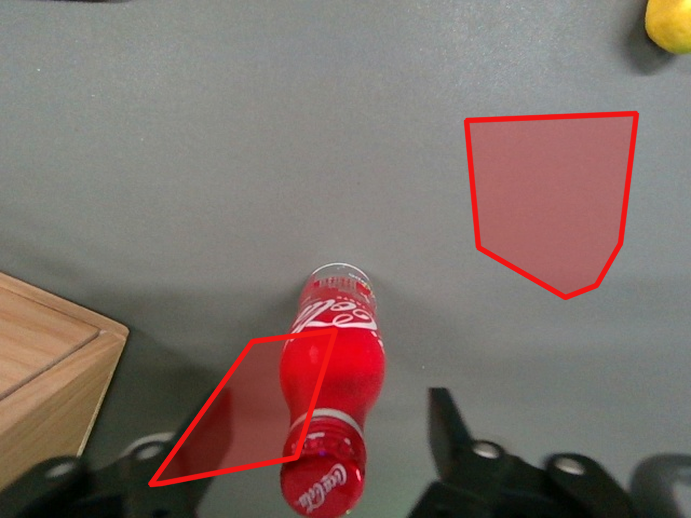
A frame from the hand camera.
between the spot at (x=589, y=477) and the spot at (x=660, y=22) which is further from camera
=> The spot at (x=660, y=22).
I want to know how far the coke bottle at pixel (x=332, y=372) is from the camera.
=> 6.9 inches.
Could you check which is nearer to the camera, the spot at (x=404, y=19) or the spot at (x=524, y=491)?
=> The spot at (x=524, y=491).
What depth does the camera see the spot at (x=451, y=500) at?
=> 3.0 inches.
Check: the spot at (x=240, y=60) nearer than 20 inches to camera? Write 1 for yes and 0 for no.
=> 1
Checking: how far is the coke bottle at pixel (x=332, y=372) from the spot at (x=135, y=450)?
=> 3.4 inches.
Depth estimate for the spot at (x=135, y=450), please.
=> 4.0 inches.
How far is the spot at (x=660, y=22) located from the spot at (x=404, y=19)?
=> 6.0 inches.
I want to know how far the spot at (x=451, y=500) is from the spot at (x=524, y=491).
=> 1.0 inches.
